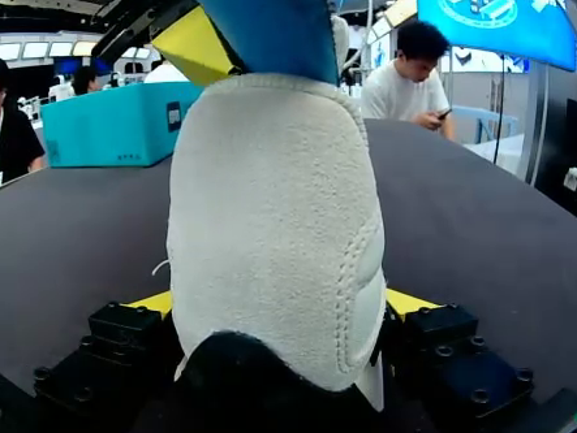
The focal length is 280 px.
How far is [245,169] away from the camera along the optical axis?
60 mm

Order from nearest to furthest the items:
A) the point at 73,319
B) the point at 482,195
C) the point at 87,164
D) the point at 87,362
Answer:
1. the point at 87,362
2. the point at 73,319
3. the point at 482,195
4. the point at 87,164

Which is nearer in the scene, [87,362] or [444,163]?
[87,362]

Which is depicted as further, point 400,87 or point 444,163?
point 400,87

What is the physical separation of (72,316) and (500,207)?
0.431m

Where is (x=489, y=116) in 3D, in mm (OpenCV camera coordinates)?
(1717, -794, 1769)

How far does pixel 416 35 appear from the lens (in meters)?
0.849

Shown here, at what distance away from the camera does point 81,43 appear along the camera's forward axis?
4186 millimetres

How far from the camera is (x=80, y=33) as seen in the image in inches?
159.60

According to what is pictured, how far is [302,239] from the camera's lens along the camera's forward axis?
0.201ft

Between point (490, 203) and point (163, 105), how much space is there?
1.742 feet

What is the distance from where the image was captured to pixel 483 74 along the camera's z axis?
276.1 cm

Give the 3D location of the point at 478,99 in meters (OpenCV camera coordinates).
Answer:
(2.732, -1.576, 2.970)

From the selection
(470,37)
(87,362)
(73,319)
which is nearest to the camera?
(87,362)

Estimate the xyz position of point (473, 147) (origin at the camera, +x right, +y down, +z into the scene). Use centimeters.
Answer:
(150.0, -51.3, 181.1)

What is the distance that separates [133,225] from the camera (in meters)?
0.238

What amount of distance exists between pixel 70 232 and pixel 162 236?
0.110 meters

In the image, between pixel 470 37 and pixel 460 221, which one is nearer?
pixel 460 221

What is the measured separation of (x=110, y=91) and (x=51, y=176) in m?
0.209

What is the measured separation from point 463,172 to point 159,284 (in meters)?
0.449

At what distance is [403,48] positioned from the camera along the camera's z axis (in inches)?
37.07

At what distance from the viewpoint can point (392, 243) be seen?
0.708 ft

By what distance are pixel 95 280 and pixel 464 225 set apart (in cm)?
32.7
